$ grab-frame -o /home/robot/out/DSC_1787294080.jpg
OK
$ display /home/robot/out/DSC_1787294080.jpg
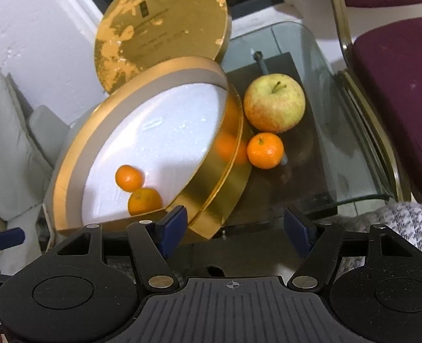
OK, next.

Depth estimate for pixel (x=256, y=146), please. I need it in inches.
10.9 in.
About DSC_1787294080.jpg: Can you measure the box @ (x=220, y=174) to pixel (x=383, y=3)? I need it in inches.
18.1 in.
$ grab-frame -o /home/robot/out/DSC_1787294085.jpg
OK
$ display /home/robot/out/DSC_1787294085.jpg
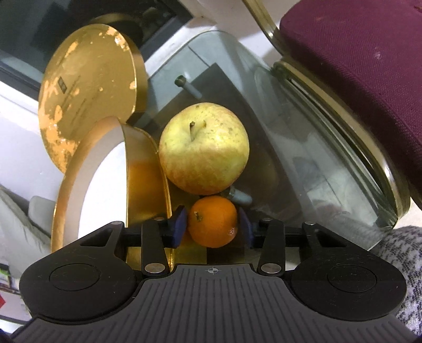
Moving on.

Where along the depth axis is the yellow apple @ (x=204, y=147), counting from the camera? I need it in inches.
5.3 in.
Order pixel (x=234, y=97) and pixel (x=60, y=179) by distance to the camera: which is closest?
Pixel (x=234, y=97).
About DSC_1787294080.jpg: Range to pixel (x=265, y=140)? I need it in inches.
10.8 in.
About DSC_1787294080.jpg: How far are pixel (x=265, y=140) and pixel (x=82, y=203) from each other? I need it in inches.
14.7 in.
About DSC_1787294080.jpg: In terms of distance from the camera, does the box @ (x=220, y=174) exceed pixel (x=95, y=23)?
No.
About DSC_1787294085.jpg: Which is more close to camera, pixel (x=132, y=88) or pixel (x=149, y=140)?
Pixel (x=149, y=140).
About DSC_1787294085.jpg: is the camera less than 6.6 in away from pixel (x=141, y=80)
No.
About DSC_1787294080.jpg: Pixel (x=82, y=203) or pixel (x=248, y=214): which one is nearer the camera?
Pixel (x=248, y=214).
